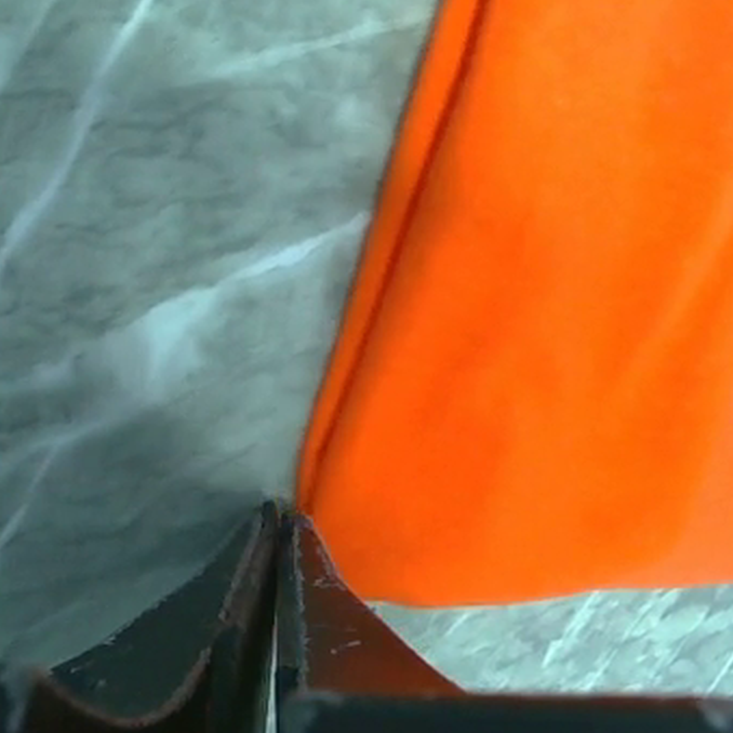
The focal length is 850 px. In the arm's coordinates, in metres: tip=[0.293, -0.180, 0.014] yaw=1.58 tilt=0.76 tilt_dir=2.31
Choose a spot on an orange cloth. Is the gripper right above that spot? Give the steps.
Orange cloth: at (695, 176)
Spot straight below the gripper: (264, 520)
Gap right in the picture ≈ 0.093 m
Gap up in the picture ≈ 0.056 m
Picture right, in the arm's axes = (cos(yaw), sin(yaw)) = (cos(1.58), sin(1.58)) = (-0.009, 1.000)
Picture up, in the arm's axes = (-sin(yaw), cos(yaw)) = (-1.000, -0.009)
Move = gap right × picture right + gap up × picture up = 0.093 × (-0.009, 1.000) + 0.056 × (-1.000, -0.009) = (-0.057, 0.092) m
New position = tip + move = (0.293, -0.180) + (-0.057, 0.092) = (0.236, -0.088) m
Length of the move = √((-0.057)² + 0.092²) = 0.108 m
Lined up (within 0.02 m)? 0.108 ≥ 0.02, so no
